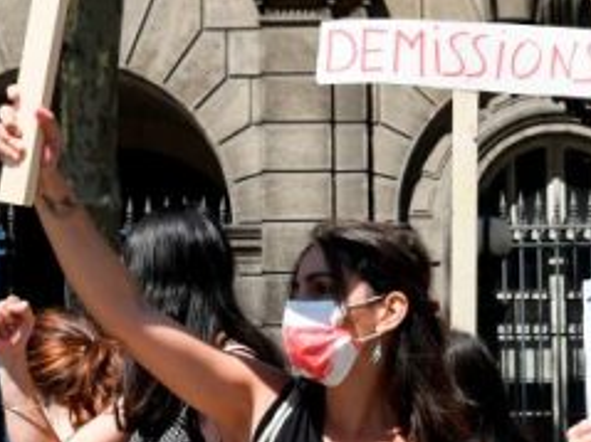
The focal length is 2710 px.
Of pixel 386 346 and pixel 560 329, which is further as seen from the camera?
pixel 560 329

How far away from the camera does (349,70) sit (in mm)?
7515

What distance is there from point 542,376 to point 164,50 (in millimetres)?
3601

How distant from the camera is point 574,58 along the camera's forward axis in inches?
292

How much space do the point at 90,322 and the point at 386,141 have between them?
12.8 meters

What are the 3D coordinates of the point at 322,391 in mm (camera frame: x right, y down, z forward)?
(49, 309, 4898)

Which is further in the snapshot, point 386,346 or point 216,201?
point 216,201

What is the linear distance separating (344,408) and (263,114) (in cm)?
1433

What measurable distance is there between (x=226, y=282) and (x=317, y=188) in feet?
43.8

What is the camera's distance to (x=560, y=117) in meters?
19.3

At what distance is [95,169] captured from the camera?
12.9 meters

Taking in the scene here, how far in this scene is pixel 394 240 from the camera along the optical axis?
16.3 ft

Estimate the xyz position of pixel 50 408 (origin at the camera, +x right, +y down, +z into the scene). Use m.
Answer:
(-0.55, 0.42, 6.08)

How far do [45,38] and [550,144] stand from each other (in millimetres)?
14499

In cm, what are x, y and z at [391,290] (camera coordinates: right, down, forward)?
(17, 12, 489)

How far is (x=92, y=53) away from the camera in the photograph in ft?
42.8

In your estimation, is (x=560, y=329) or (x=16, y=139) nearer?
(x=16, y=139)

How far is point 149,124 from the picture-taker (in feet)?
68.8

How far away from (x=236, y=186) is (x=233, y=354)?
14.1m

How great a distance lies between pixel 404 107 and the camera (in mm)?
19161

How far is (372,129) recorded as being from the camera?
63.0ft
